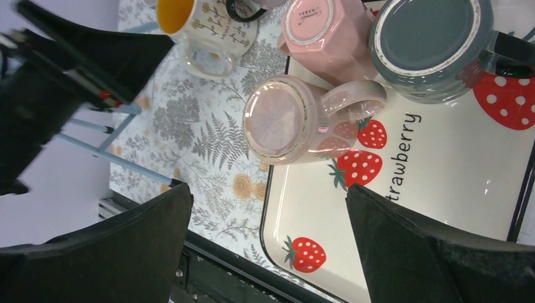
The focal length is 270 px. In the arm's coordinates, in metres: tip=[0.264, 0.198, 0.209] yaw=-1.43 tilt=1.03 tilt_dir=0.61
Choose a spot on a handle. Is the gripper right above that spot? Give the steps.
Handle: pixel (353, 101)
Going straight down, the gripper lands at: (377, 169)
Offset right in the image ≈ 0.007 m, after correcting for the viewing angle (in raw pixels, the point is left of the landing spot)
Offset up in the image ≈ 0.063 m
Image right, in the arm's axes = (cos(yaw), sin(yaw)) = (cos(-1.43), sin(-1.43)) = (0.140, -0.990)
Image up, in the arm's axes = (-sin(yaw), cos(yaw)) = (0.990, 0.140)
Move = offset right × image right + offset up × image up = 0.007 × (0.140, -0.990) + 0.063 × (0.990, 0.140) = (0.063, 0.002) m
Target = tip + move = (0.264, 0.198) + (0.063, 0.002) = (0.327, 0.200) m
Distance to move = √(0.063² + 0.002²) = 0.063 m
Lined up (within 0.02 m)? 0.063 ≥ 0.02, so no
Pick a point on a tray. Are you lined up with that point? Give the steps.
Tray: pixel (453, 154)
Going straight down, the gripper lands at: (377, 169)
Offset right in the image ≈ 0.073 m
Offset up in the image ≈ 0.016 m
Image right, in the arm's axes = (cos(yaw), sin(yaw)) = (cos(-1.43), sin(-1.43)) = (0.140, -0.990)
Image up, in the arm's axes = (-sin(yaw), cos(yaw)) = (0.990, 0.140)
Move = offset right × image right + offset up × image up = 0.073 × (0.140, -0.990) + 0.016 × (0.990, 0.140) = (0.026, -0.070) m
Target = tip + move = (0.264, 0.198) + (0.026, -0.070) = (0.290, 0.128) m
Distance to move = √(0.026² + (-0.070)²) = 0.075 m
Lined up (within 0.02 m)? 0.075 ≥ 0.02, so no
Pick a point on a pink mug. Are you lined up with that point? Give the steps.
Pink mug: pixel (325, 24)
Going straight down, the gripper lands at: (377, 169)
Offset right in the image ≈ -0.009 m
Offset up in the image ≈ 0.124 m
Image right, in the arm's axes = (cos(yaw), sin(yaw)) = (cos(-1.43), sin(-1.43)) = (0.140, -0.990)
Image up, in the arm's axes = (-sin(yaw), cos(yaw)) = (0.990, 0.140)
Move = offset right × image right + offset up × image up = -0.009 × (0.140, -0.990) + 0.124 × (0.990, 0.140) = (0.121, 0.026) m
Target = tip + move = (0.264, 0.198) + (0.121, 0.026) = (0.385, 0.224) m
Distance to move = √(0.121² + 0.026²) = 0.124 m
Lined up (within 0.02 m)? 0.124 ≥ 0.02, so no
